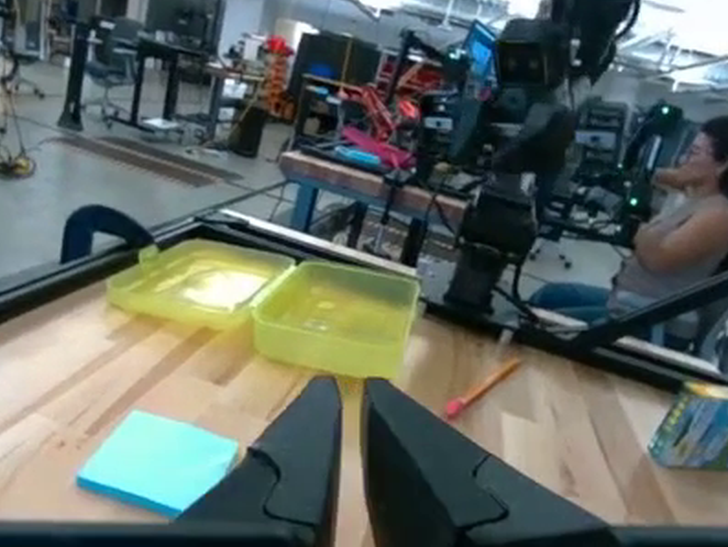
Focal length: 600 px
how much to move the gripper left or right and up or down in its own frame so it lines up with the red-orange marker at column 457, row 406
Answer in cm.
Shift 12.2 cm right and 20.7 cm down.

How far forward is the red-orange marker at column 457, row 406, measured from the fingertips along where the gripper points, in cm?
36.3 cm ahead.

